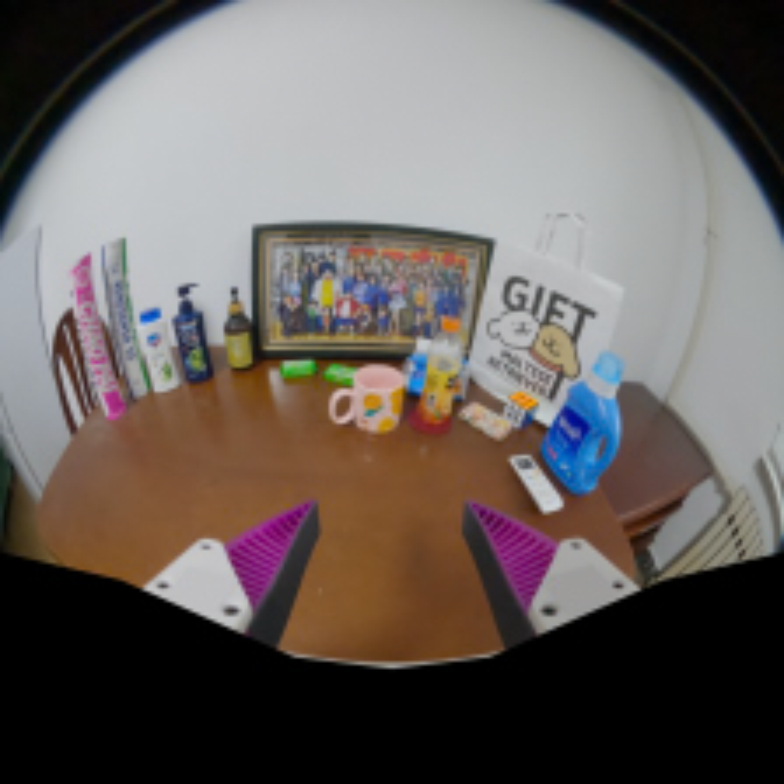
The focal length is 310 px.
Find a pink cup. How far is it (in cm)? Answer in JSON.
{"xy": [376, 397], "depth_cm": 53.2}
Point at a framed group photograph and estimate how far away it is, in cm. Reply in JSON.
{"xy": [320, 288], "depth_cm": 72.2}
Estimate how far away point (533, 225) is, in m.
0.723
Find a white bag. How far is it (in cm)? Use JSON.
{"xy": [544, 323], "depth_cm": 57.2}
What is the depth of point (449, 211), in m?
0.698
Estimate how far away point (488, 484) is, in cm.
48.7
